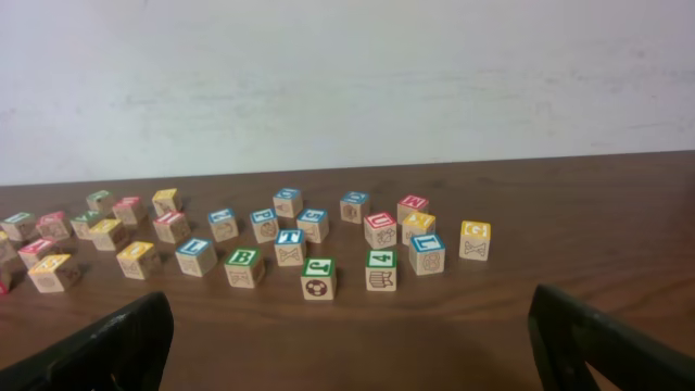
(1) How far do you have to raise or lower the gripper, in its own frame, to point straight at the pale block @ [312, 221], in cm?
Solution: 14 centimetres down
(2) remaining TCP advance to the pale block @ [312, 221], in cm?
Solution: About 30 centimetres
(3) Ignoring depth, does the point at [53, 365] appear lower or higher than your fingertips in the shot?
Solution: Lower
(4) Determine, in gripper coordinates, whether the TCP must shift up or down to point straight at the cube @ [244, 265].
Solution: Down
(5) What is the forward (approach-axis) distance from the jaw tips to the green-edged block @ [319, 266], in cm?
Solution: About 22 centimetres
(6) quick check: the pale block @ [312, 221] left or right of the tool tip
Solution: Left
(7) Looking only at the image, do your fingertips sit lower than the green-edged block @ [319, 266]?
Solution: Yes
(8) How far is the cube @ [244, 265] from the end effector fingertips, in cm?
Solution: About 29 centimetres
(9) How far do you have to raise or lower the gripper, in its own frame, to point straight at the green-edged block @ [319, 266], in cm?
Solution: 14 centimetres down
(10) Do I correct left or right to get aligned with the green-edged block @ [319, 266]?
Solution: Left
